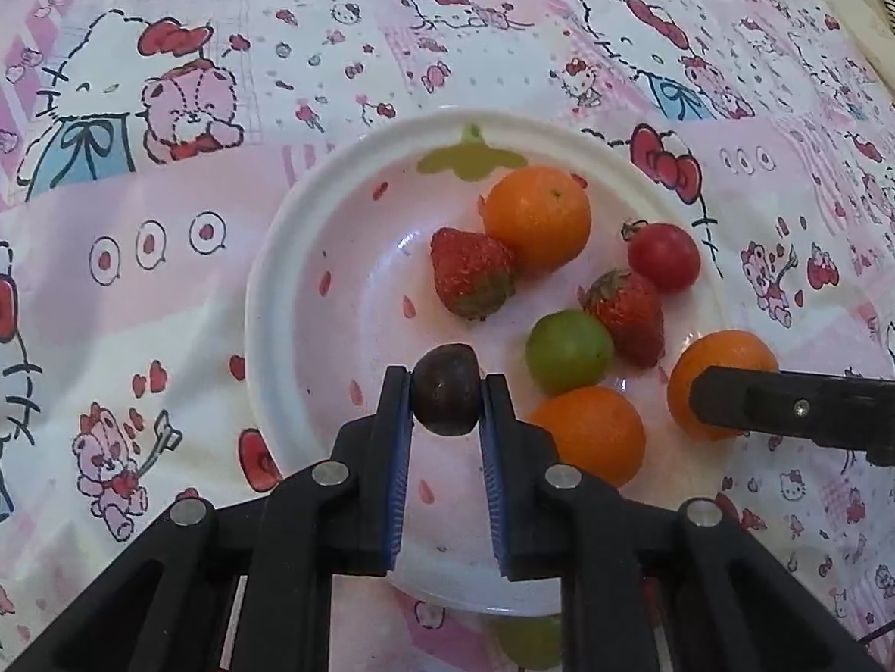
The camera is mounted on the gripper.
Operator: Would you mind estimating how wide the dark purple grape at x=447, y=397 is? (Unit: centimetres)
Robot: 1.7 centimetres
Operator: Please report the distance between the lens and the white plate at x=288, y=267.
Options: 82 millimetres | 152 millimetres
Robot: 152 millimetres
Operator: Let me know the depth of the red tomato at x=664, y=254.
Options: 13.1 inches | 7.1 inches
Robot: 7.1 inches
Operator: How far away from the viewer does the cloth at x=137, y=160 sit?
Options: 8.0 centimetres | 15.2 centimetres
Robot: 15.2 centimetres
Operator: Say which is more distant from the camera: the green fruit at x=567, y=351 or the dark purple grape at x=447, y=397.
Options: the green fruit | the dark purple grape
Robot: the green fruit
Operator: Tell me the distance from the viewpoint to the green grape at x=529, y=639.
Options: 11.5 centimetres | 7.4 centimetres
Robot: 11.5 centimetres
